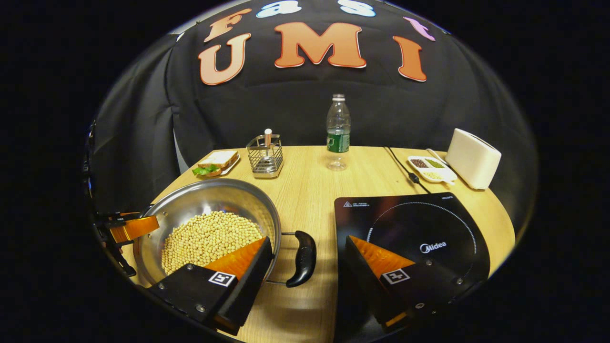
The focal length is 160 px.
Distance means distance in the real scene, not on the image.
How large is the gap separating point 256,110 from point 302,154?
321mm

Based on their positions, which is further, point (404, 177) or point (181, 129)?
point (181, 129)

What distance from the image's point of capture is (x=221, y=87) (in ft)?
1.683

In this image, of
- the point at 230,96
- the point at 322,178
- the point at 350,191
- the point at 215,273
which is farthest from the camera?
the point at 230,96

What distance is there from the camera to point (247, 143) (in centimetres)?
70.0

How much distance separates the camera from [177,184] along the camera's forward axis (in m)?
0.421

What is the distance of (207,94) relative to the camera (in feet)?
1.694

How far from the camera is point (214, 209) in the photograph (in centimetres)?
27.6

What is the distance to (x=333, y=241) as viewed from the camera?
0.231m

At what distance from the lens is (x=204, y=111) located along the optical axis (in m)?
0.568

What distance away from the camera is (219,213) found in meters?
0.271

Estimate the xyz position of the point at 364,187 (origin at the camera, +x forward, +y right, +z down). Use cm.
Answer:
(37.9, 15.2, 3.6)

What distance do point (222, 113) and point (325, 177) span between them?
0.595 m

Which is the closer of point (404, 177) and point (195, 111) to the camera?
point (404, 177)

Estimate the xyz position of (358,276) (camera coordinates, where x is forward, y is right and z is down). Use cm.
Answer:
(8.6, 3.9, 8.7)

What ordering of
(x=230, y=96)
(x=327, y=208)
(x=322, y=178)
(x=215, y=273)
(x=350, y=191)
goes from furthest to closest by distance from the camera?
(x=230, y=96) → (x=322, y=178) → (x=350, y=191) → (x=327, y=208) → (x=215, y=273)

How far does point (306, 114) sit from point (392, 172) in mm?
448

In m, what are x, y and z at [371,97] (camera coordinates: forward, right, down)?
(0.548, 0.286, -0.387)

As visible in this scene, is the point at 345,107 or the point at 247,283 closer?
the point at 247,283

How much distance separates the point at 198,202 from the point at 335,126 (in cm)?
40.0

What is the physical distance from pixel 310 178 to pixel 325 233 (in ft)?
0.685

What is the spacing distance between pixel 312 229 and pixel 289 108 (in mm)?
573

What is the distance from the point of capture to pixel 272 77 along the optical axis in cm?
51.8
